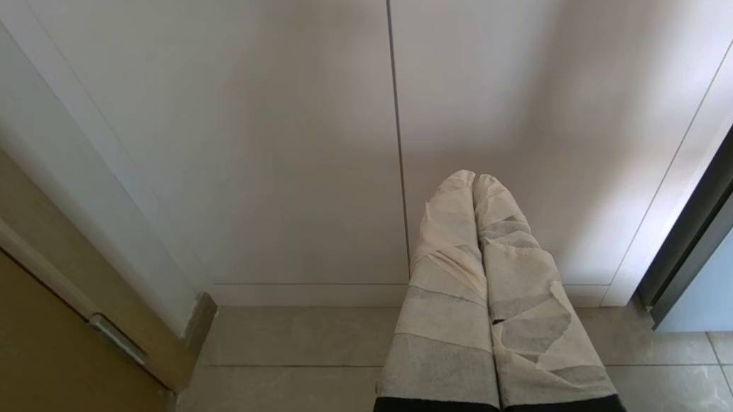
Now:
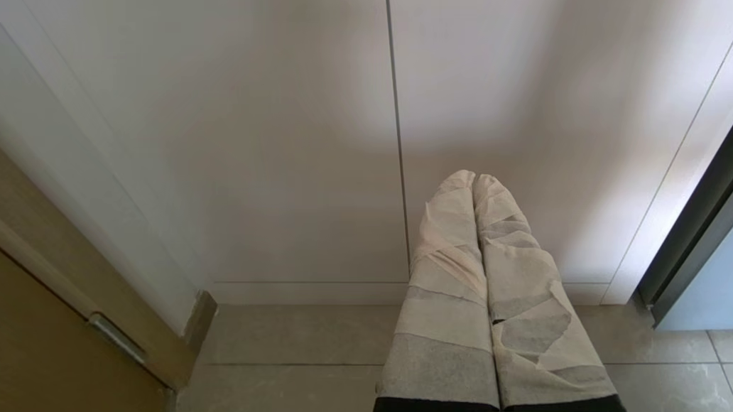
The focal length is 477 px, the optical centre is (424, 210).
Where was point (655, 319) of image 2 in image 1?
[655, 320]
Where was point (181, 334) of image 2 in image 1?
[181, 336]
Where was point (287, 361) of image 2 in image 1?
[287, 363]
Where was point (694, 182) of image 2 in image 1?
[693, 183]
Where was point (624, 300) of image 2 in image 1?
[624, 302]
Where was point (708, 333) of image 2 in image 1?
[708, 335]
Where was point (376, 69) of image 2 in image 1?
[376, 71]
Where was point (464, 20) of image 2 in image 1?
[464, 22]
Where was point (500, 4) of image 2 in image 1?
[500, 6]
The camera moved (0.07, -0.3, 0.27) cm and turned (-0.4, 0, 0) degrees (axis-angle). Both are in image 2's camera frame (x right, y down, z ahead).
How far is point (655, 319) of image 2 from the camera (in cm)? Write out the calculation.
Match in image 1: (655, 320)
Lens distortion: small
Without the rotation = (655, 320) rotated by (0.4, 0, 0) degrees = (655, 316)
Disparity in y = 316 − 319 = -3 px, too small to triangulate
Estimated depth ≈ 109.5 cm
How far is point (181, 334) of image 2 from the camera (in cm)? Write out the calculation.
Match in image 1: (181, 336)
Lens distortion: small
Without the rotation = (181, 336) rotated by (0.4, 0, 0) degrees = (181, 332)
Disparity in y = 332 − 334 = -2 px, too small to triangulate
Estimated depth ≈ 100.0 cm
